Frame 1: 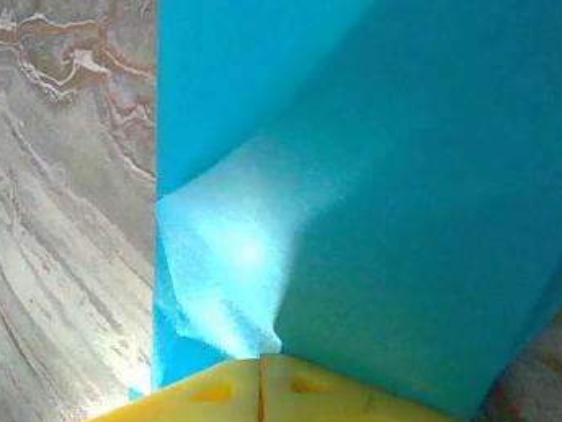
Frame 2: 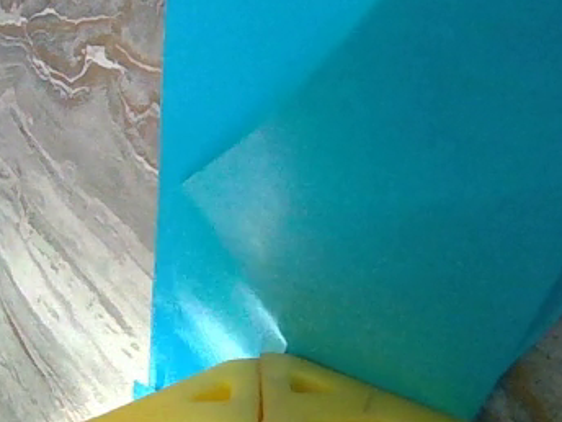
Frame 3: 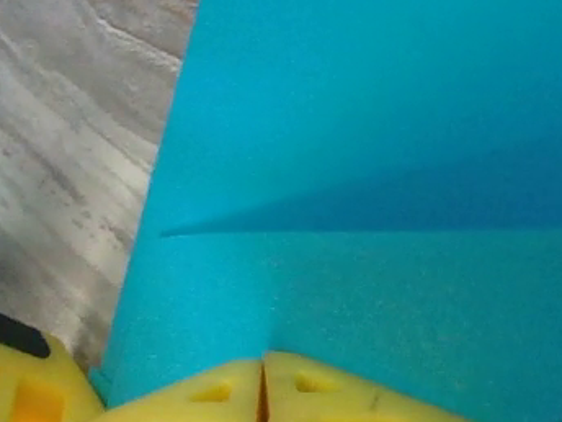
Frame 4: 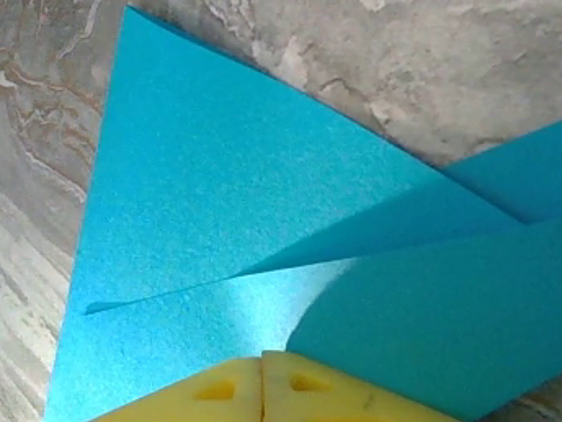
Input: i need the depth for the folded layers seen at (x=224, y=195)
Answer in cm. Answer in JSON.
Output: {"answer_cm": 9.6}
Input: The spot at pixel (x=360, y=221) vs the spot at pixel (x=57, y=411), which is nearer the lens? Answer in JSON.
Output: {"answer": "spot at pixel (x=360, y=221)"}
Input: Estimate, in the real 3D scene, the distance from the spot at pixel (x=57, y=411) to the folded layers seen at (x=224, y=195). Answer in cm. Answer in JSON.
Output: {"answer_cm": 7.5}
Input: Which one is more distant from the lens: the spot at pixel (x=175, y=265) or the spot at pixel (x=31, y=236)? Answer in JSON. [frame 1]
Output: {"answer": "spot at pixel (x=31, y=236)"}
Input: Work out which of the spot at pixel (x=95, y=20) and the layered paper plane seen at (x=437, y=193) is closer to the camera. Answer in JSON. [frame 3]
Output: {"answer": "layered paper plane seen at (x=437, y=193)"}
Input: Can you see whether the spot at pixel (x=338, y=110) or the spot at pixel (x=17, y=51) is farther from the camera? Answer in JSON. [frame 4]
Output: {"answer": "spot at pixel (x=17, y=51)"}
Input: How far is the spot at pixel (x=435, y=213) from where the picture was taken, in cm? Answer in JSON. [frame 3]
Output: {"answer_cm": 7.3}
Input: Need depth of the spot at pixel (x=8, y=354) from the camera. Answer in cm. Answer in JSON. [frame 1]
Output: {"answer_cm": 17.0}
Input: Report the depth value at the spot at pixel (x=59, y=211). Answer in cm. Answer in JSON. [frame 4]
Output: {"answer_cm": 13.3}
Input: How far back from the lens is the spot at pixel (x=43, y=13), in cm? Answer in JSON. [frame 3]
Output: {"answer_cm": 12.2}
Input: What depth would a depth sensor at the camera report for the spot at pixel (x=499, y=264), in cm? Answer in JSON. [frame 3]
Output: {"answer_cm": 6.9}
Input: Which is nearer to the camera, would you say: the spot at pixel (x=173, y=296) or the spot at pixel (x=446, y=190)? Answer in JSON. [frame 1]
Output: {"answer": "spot at pixel (x=446, y=190)"}
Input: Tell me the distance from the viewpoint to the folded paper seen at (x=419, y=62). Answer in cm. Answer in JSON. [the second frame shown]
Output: {"answer_cm": 6.9}
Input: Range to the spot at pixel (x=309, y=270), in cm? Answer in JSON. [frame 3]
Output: {"answer_cm": 8.7}
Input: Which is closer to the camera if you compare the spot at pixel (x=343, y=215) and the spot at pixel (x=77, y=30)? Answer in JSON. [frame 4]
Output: {"answer": "spot at pixel (x=343, y=215)"}
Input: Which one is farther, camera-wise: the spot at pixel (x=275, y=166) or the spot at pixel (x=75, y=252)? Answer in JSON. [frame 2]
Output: {"answer": "spot at pixel (x=75, y=252)"}
